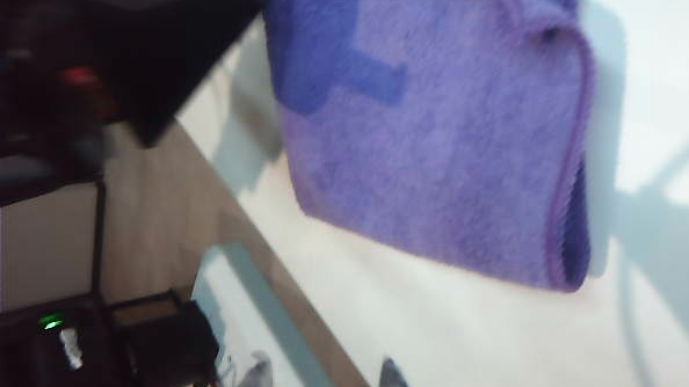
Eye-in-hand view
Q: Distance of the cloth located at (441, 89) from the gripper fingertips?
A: I'd put it at 5.2 inches.
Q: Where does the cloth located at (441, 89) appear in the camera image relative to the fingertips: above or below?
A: In the camera image, the cloth located at (441, 89) is above the fingertips.
